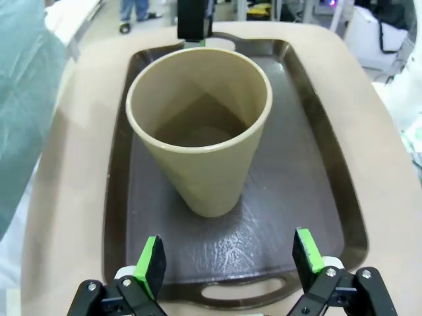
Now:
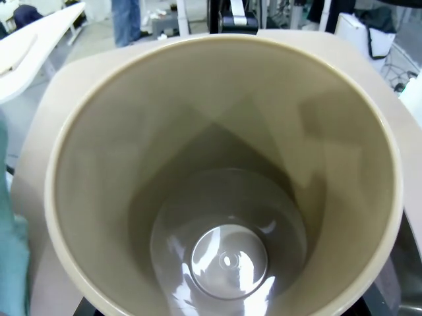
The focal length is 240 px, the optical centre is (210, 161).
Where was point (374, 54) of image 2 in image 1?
[385, 49]
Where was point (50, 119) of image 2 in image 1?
[80, 88]
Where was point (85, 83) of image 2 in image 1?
[109, 61]
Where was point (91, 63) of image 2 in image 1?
[114, 44]
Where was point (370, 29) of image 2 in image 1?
[382, 24]
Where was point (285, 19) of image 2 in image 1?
[301, 7]
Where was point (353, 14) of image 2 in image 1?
[367, 8]
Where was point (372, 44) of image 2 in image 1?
[383, 38]
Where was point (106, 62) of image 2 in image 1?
[127, 44]
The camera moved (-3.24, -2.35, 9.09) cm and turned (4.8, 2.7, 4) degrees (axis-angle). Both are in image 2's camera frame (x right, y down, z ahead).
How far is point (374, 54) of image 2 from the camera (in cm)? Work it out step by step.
Match in image 1: (385, 49)
Lens distortion: too large to triangulate
Depth ≈ 150.6 cm
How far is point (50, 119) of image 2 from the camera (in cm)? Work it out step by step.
Match in image 1: (80, 88)
Lens distortion: too large to triangulate
Depth ≈ 30.8 cm
